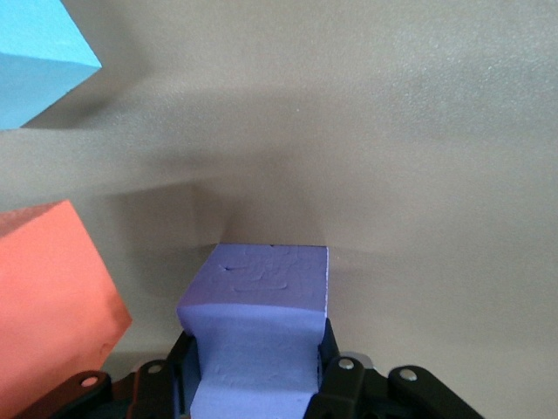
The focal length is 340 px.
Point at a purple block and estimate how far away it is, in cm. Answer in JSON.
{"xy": [253, 307], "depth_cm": 12.6}
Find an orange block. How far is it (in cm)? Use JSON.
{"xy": [64, 318], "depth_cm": 12.1}
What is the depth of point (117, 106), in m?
0.17
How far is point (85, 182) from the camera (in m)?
0.18
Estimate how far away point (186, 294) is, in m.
0.14
